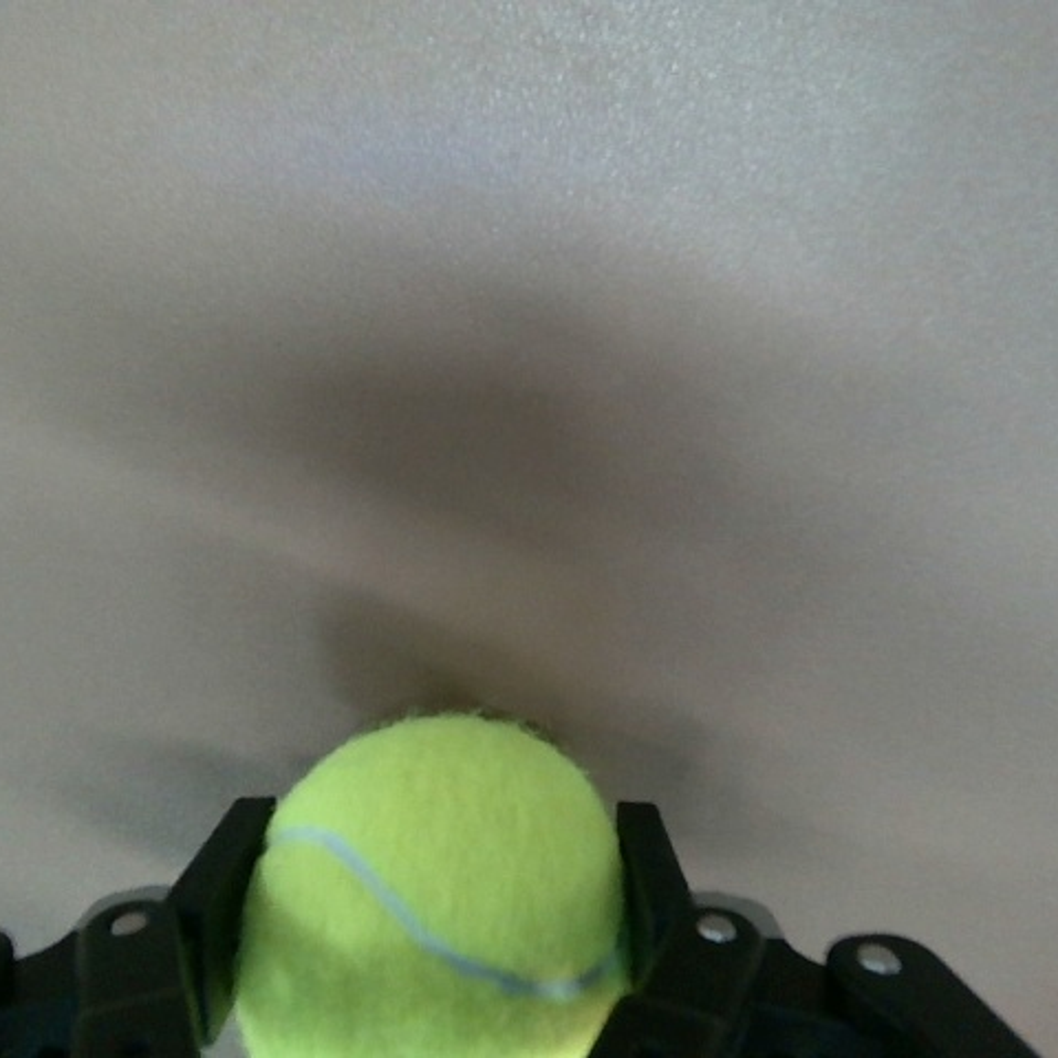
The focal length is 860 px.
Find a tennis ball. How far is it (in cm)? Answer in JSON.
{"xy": [437, 904], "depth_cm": 12.0}
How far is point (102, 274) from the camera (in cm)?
13.7
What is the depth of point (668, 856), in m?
0.133
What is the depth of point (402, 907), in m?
0.120
